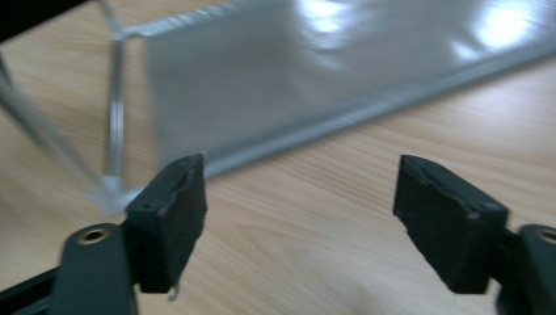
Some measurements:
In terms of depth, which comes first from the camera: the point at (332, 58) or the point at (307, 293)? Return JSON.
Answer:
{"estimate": "point at (307, 293)"}
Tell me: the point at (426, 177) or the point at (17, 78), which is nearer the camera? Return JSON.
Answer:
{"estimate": "point at (426, 177)"}
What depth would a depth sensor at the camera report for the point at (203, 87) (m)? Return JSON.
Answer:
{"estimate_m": 0.262}
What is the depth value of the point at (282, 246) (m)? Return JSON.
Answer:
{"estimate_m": 0.154}
